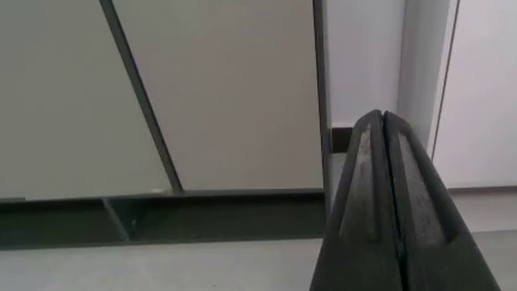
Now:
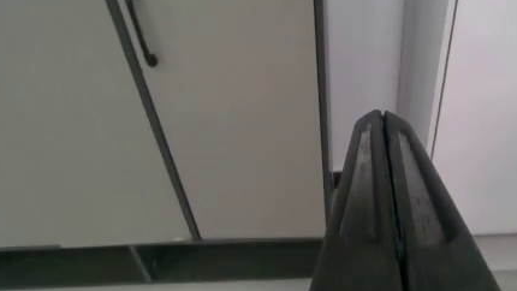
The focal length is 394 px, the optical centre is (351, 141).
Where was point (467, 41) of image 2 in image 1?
out of view
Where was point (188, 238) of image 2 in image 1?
[168, 190]
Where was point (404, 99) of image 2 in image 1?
[410, 38]
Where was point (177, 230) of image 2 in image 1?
[155, 181]
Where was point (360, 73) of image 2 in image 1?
[360, 13]
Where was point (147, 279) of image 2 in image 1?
[126, 240]
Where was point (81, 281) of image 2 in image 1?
[53, 242]
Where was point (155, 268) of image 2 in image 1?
[135, 228]
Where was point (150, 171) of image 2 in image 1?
[120, 107]
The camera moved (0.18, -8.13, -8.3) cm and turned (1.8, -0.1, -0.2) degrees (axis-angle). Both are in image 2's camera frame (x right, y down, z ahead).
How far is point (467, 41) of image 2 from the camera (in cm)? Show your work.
In image 1: out of view, so can't triangulate
Depth: about 54.5 cm
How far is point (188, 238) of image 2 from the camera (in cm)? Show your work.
In image 1: (168, 190)
Lens distortion: small
Corrected for the turn = (168, 190) rotated by (-1.8, 0.1, 0.2) degrees = (168, 202)
Shift in y = 202 - 238 = -36 px
Pixels from centre = 202 - 141 = 61 px
Depth = (focal length * move down - pixels from centre * move ahead) / shift = (394 * (-8.13) - 61 * (-8.3)) / (-36) = (-3203.22 - (-506.3)) / (-36) = -2696.92 / (-36) = 74.9 cm
